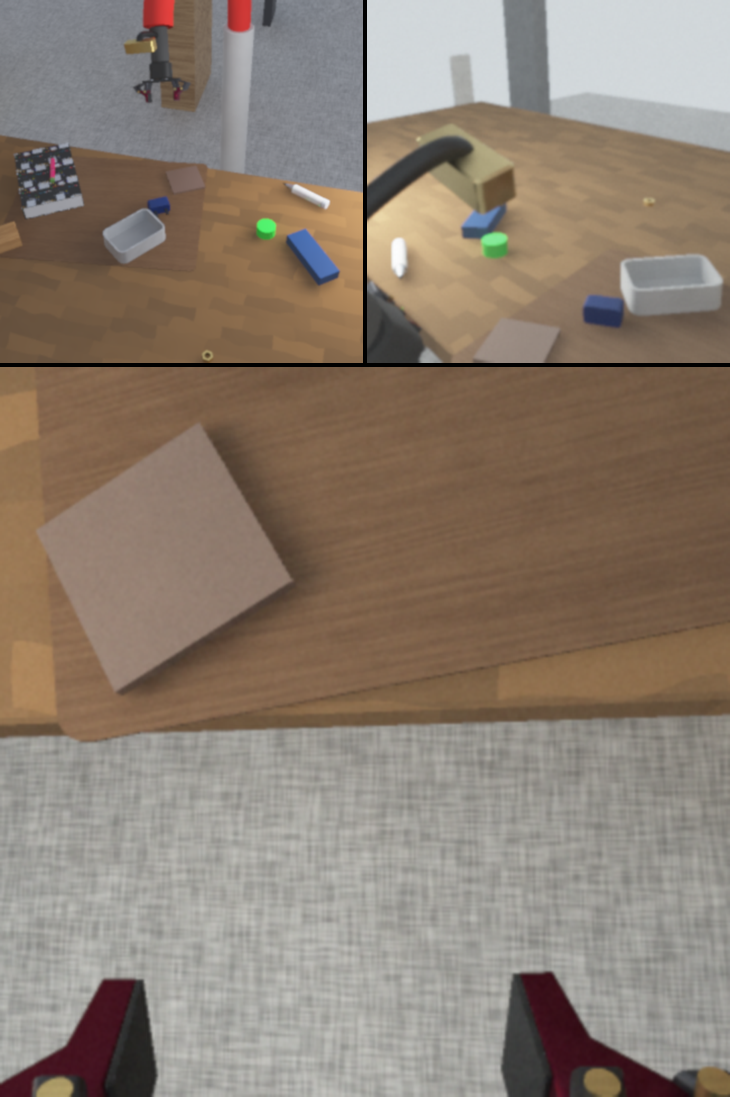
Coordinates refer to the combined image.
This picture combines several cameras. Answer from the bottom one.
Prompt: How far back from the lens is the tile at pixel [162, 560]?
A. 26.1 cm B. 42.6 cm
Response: A.

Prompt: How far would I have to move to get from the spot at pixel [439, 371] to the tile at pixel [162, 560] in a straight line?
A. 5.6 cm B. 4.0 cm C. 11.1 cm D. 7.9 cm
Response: C.

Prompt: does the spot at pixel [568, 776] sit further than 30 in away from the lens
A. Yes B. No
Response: A.

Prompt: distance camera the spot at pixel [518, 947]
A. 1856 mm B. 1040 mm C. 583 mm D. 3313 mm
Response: B.

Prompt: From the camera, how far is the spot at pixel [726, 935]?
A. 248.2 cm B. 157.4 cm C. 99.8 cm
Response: C.

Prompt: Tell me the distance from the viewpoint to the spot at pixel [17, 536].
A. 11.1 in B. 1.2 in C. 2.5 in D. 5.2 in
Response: A.

